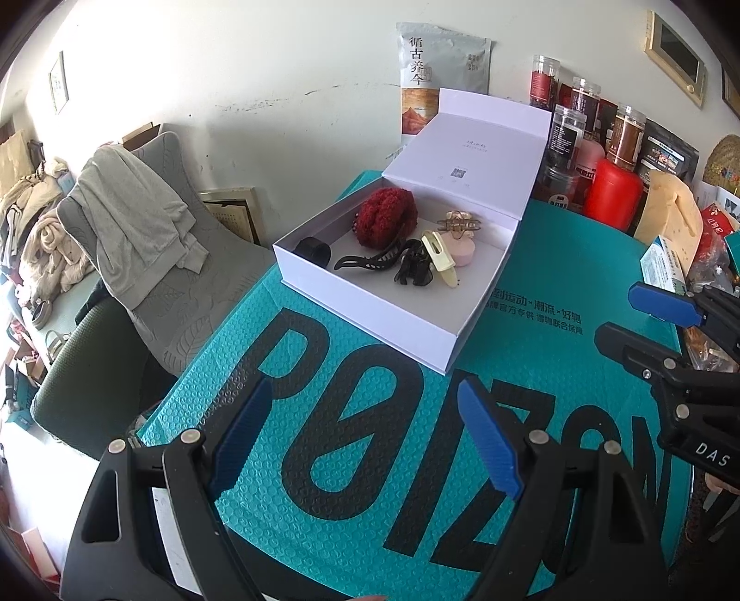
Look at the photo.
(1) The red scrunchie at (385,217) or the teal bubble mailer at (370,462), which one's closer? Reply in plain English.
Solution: Going with the teal bubble mailer.
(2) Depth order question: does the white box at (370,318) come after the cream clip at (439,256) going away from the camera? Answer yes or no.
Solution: No
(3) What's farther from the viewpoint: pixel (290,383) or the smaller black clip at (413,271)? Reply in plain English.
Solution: That's the smaller black clip at (413,271).
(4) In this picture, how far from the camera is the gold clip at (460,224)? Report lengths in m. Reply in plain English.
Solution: 0.355 metres or so.
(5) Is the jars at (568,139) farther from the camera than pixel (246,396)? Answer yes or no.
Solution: Yes
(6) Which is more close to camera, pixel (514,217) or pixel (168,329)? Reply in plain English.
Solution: Pixel (514,217) is nearer.
